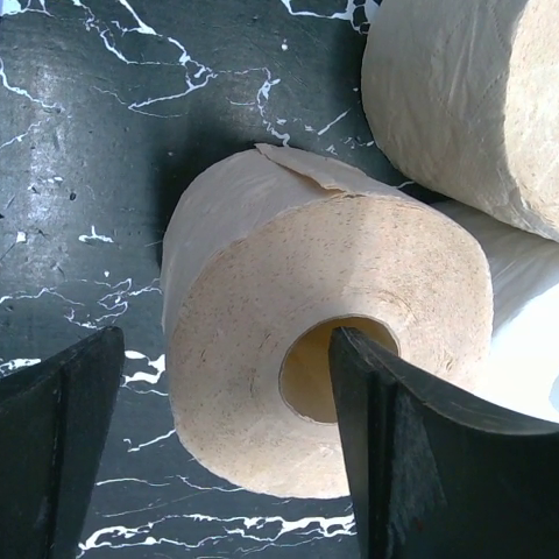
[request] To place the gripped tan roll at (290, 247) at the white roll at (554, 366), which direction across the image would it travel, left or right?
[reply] right
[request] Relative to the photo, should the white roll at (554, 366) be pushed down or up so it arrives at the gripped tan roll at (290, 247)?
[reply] up
